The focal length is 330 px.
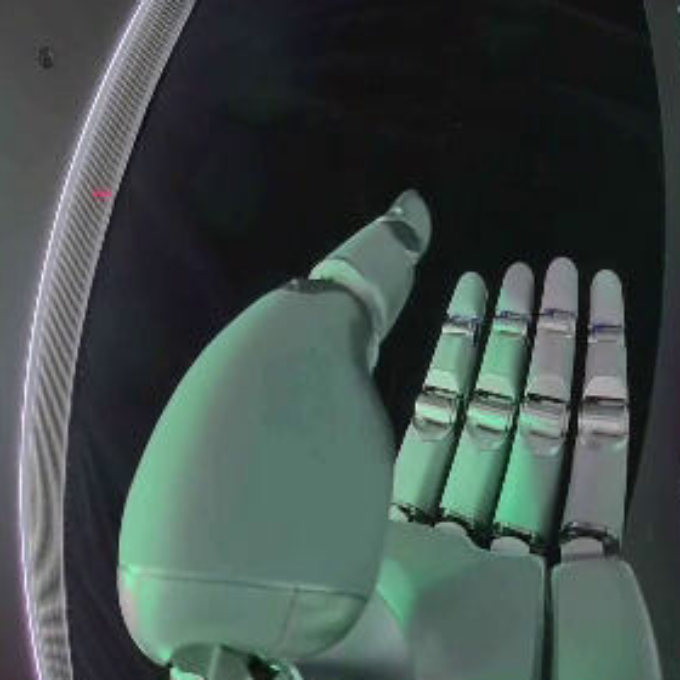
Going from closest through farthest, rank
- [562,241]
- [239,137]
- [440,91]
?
[562,241]
[440,91]
[239,137]

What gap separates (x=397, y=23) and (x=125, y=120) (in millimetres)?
1211

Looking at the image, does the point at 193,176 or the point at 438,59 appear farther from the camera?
the point at 193,176

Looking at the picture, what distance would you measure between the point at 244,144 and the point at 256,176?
0.122 meters

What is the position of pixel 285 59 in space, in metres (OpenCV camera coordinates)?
(-0.178, -0.678, 0.860)

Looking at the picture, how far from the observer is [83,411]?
3.547ft

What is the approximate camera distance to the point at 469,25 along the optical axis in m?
0.606

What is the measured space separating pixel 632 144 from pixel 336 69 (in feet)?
2.345

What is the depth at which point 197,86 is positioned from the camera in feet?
3.499

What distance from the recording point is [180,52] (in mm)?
1216

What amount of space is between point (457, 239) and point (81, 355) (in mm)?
1427

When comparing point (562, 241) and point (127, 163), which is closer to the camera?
point (562, 241)

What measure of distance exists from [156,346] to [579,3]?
1365 mm

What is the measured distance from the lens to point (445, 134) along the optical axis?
0.602 m

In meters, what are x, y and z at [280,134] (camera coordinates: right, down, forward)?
(-0.165, -0.438, 0.814)

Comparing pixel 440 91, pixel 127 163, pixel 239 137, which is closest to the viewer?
pixel 440 91

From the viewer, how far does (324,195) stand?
0.722m

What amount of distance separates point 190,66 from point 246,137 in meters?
0.624

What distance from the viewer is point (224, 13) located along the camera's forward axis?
1110mm

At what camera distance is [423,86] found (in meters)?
0.641

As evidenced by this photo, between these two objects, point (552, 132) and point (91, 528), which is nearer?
point (552, 132)

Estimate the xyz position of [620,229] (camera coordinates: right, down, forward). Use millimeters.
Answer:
(483, -153, 429)

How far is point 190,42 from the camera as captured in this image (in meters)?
1.192
